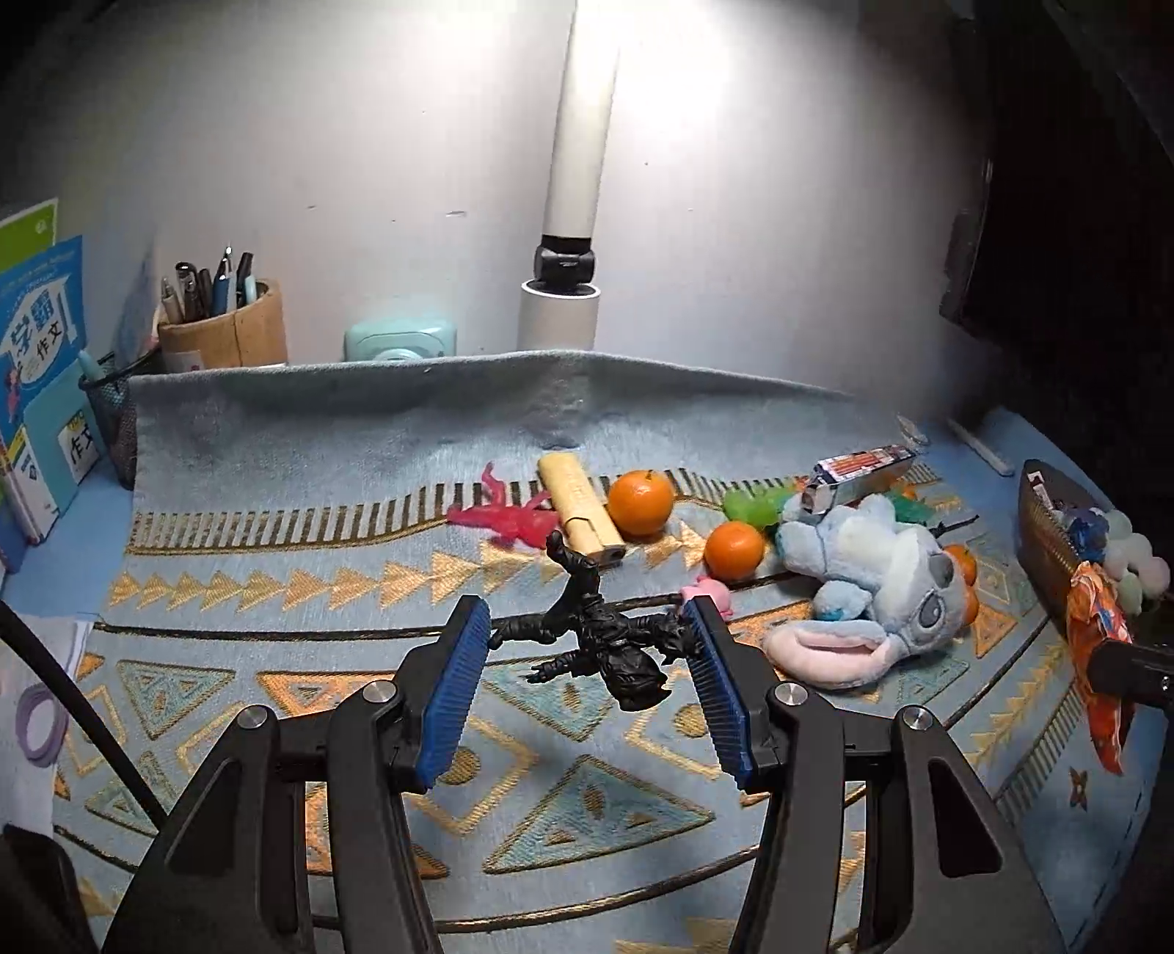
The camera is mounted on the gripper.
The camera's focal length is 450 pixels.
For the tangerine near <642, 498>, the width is 1.3 inches.
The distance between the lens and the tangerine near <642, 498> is 8.6 inches.
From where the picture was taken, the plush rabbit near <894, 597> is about 7.4 inches away.
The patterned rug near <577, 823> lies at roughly 5.2 inches from the camera.
